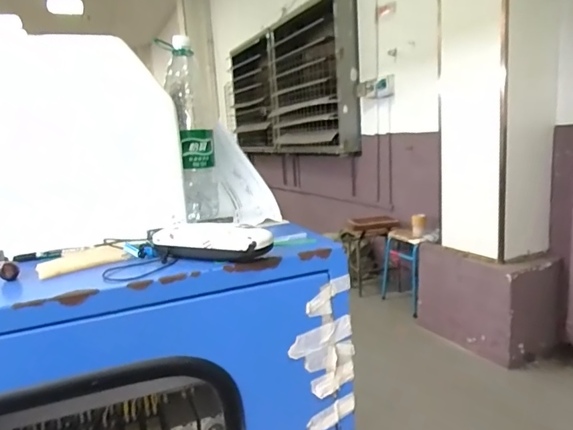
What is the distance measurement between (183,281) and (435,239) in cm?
255.7

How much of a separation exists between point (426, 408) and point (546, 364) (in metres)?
0.729

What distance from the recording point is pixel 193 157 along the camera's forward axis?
79.7cm

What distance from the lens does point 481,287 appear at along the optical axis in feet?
8.250

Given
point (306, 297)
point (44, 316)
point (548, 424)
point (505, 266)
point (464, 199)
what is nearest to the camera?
point (44, 316)

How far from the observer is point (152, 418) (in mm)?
656

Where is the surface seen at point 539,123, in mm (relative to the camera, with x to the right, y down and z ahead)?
(1326, -479, 2407)

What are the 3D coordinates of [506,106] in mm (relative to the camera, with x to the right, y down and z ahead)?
(1105, -548, 2306)

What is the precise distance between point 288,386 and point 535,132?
2336 millimetres

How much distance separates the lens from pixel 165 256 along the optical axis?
547 mm

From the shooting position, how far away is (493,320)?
2428mm

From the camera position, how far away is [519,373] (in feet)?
8.017

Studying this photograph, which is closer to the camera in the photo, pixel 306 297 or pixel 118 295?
pixel 118 295

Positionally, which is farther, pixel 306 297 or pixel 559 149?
pixel 559 149

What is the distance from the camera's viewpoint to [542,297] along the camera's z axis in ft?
8.062

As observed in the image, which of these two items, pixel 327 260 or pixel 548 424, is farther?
pixel 548 424

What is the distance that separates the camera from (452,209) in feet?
8.872

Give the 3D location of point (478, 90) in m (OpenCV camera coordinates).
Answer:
(1.017, -0.660, 2.428)

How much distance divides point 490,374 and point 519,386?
0.467 ft

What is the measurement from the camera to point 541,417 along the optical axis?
7.079 ft

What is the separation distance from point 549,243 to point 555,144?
54.7cm

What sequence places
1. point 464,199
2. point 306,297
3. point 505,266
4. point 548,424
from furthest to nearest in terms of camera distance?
point 464,199, point 505,266, point 548,424, point 306,297

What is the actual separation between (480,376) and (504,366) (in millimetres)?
137
